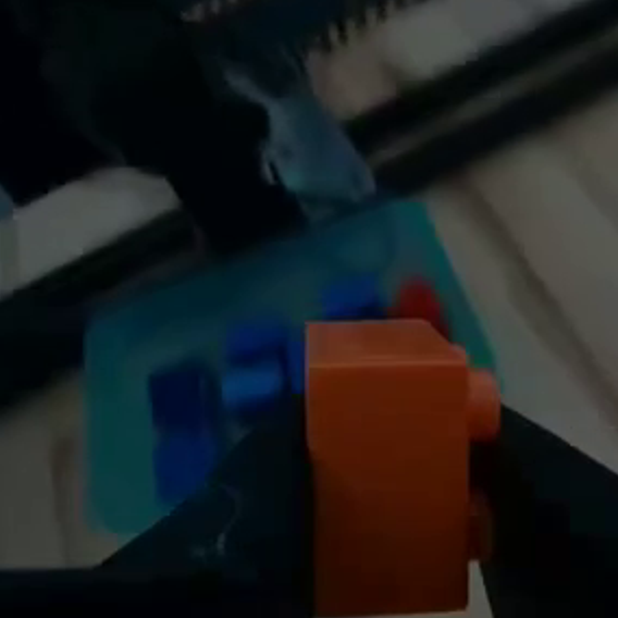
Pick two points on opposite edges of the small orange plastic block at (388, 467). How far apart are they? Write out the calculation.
True size ≈ 1.8 cm
Edge pixels: (315, 470), (467, 465)
Apparent size = √((467 − 315)² + (470 − 465)²) = 152 px
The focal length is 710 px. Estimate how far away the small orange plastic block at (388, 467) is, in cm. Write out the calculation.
Depth = focal length × true size / apparent size = 710 × 1.8 / 152 = 8.4 cm
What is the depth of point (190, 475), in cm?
34.0
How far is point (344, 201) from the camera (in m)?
0.422
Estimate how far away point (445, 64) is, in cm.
47.9
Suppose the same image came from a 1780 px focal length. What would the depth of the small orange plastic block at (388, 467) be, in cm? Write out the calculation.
Depth = focal length × true size / apparent size = 1780 × 1.8 / 152 = 21.1 cm
